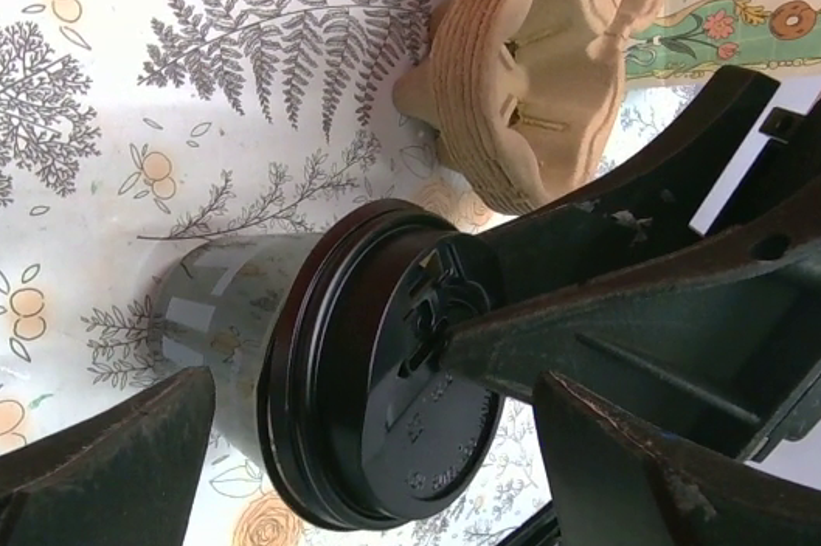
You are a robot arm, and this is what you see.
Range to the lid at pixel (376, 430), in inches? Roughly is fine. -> 6 inches
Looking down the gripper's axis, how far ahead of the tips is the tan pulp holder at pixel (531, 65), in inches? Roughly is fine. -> 8 inches
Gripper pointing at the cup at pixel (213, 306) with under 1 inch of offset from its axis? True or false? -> false
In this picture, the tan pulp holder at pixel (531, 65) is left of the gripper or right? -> right
